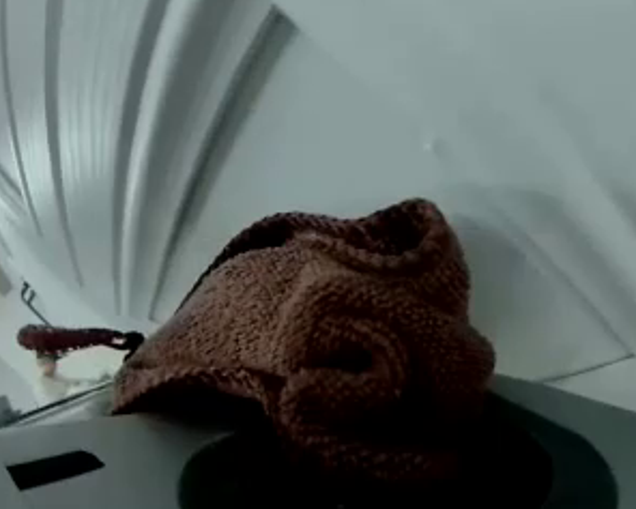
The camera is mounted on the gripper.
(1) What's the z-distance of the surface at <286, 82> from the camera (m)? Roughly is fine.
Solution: The depth is 0.05 m.
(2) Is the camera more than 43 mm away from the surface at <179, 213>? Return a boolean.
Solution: True
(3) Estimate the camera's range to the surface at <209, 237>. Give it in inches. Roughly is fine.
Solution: It's roughly 4 in from the lens.
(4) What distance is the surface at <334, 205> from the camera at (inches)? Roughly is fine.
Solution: Estimated at 3 in.
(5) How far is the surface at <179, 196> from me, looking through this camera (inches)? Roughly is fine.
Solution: The depth is 3 in.
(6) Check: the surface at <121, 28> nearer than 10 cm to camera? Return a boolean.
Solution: True
